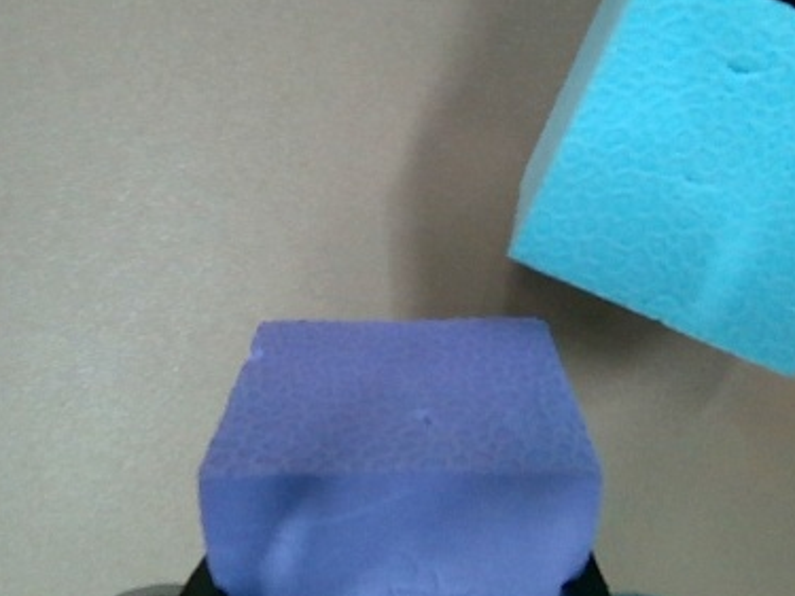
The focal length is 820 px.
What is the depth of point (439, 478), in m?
0.123
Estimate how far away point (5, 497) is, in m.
0.249
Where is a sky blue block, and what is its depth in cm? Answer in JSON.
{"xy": [736, 147], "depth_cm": 14.3}
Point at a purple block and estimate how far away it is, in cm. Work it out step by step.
Location: (401, 478)
Opposite edges: (206, 540), (592, 540)
Size in the image = 592 - 206 = 386 px
Real size: about 5.9 cm
Distance from the camera = focal length * real size / size in the image = 820 * 5.9 / 386 = 12.5 cm
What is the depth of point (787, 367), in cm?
15.7
